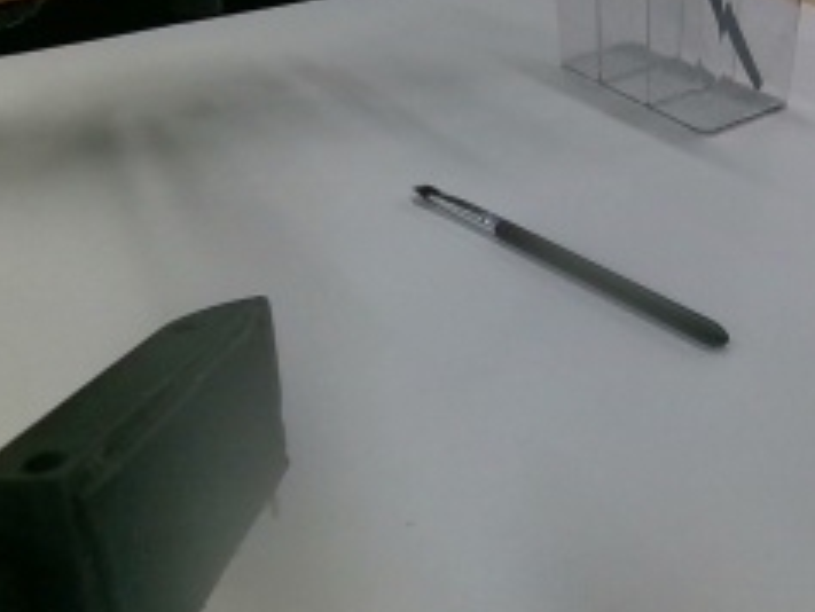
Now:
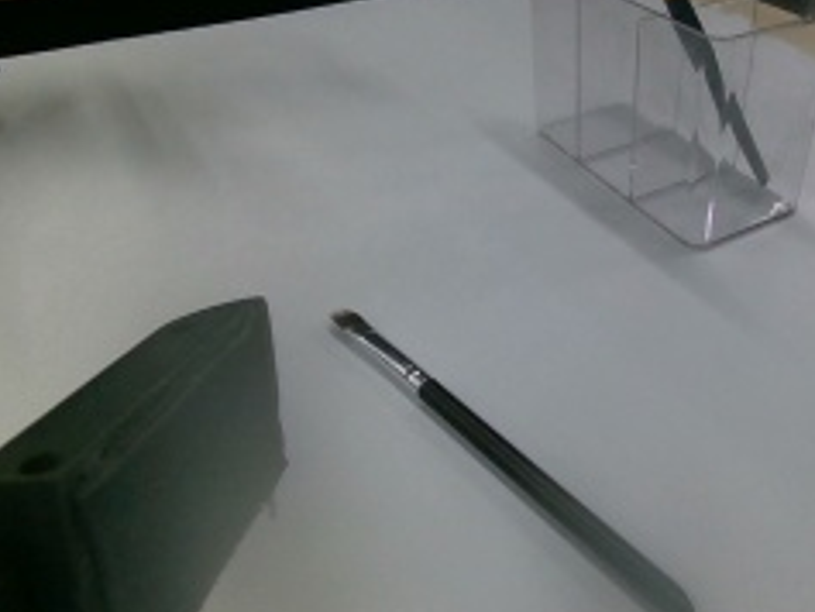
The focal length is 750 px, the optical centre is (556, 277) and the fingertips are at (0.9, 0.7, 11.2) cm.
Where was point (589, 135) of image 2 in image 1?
[609, 65]
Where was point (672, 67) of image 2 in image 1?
out of view
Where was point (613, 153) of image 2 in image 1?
[631, 74]
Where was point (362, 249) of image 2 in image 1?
[428, 151]
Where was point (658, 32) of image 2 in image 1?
out of view
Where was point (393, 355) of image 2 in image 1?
[470, 209]
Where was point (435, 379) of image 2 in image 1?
[507, 221]
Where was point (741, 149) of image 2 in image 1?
[737, 56]
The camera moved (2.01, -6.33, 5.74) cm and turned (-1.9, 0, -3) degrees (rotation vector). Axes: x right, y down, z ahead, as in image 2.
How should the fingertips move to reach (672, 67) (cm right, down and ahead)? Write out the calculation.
In image 1: out of view, so can't triangulate
Depth by eye: about 26.1 cm
Right of the camera = (x - centre x) * depth / focal length = (672 - 556) * 26.1 / 750 = 4.0 cm
Down from the camera = (y - centre y) * depth / focal length = (67 - 277) * 26.1 / 750 = -7.3 cm
From the fingertips = (right, down, depth) - fingertips = (4.0, -7.3, 26.1) - (0.9, 0.7, 11.2) = (3.1, -8.0, 14.9) cm
If I closed now, would that point be between the fingertips? no
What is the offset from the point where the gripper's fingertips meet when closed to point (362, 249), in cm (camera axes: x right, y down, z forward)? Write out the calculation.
In image 1: (428, 151)
Lens distortion: small
With the camera's turn undone = (428, 151) rotated by (1.9, 0, 3) degrees = (435, 119)
Disparity in y = 119 - 249 = -130 px
Pixels from centre = 119 - 277 = -158 px
Depth = (focal length * move down - pixels from centre * move ahead) / disparity = (750 * (-6.33) - (-158) * 5.74) / (-130) = (-4747.5 - (-906.92)) / (-130) = -3840.58 / (-130) = 29.5 cm
Right of the camera = (x - centre x) * depth / focal length = (362 - 556) * 29.5 / 750 = -7.6 cm
Down from the camera = (y - centre y) * depth / focal length = (249 - 277) * 29.5 / 750 = -1.1 cm
From the fingertips = (right, down, depth) - fingertips = (-7.6, -1.1, 29.5) - (0.9, 0.7, 11.2) = (-8.5, -1.8, 18.3) cm
If I closed now, would that point be between the fingertips? no
